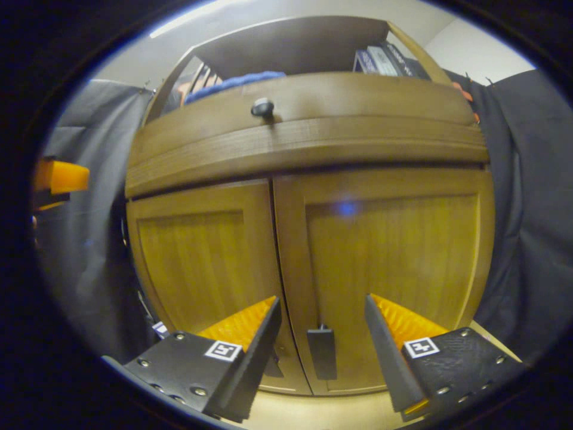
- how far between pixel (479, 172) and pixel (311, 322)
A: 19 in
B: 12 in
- B
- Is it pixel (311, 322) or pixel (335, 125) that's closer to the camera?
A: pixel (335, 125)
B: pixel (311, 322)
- A
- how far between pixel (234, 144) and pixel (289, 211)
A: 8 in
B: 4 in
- B
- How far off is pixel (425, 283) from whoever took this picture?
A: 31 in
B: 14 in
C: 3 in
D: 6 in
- D
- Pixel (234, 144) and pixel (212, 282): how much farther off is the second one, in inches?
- 1 in
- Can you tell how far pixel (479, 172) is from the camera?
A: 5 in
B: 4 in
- A
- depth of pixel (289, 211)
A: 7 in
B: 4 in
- A
